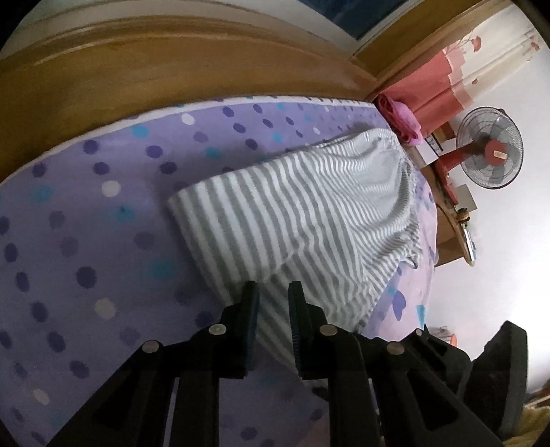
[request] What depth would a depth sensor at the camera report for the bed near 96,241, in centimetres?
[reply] 9.6
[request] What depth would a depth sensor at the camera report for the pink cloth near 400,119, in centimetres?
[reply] 58.5
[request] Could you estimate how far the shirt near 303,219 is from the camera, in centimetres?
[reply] 16.3
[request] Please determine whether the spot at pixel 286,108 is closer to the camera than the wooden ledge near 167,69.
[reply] no
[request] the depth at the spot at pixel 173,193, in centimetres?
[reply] 13.5
